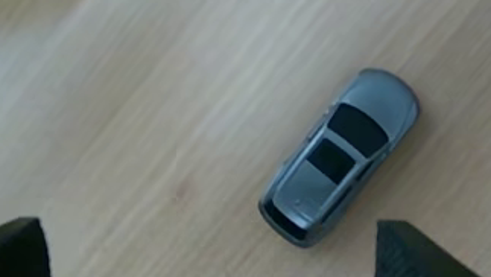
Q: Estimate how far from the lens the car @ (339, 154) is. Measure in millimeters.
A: 195mm
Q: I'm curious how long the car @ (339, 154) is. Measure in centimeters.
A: 6.7cm
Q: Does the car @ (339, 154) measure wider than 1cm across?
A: yes
